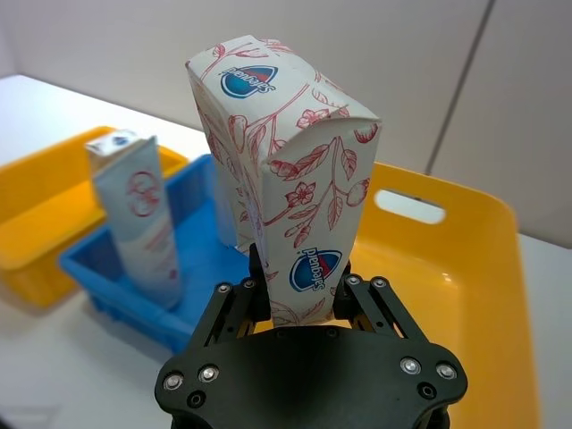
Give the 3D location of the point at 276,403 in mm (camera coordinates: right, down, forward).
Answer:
(-3, 53, 97)

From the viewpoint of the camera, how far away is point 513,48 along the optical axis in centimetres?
36.2

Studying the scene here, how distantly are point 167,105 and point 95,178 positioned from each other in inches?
18.17

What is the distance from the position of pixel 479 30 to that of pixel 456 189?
0.582 ft

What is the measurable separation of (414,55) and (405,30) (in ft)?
0.098

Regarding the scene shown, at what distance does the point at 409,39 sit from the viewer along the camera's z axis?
1.325 ft

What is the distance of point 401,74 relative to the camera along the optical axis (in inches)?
16.85

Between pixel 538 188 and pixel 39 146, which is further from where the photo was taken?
pixel 39 146

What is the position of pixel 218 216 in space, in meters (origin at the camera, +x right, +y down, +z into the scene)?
(-0.076, 0.004, 0.385)

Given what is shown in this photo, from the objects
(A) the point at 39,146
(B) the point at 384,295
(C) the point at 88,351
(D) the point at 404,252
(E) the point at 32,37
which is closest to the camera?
(B) the point at 384,295

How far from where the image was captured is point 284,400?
9.8 centimetres

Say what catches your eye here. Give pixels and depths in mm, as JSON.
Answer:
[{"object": "pale-blue upright tube", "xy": [144, 224], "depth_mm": 292}]

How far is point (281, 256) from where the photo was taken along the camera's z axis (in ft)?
0.377

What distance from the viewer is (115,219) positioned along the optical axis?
27.1 cm

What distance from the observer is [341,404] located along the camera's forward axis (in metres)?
0.096

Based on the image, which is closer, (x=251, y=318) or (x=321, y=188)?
(x=321, y=188)

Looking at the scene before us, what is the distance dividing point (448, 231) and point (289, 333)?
0.293 m

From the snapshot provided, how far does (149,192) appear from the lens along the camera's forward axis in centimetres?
29.1
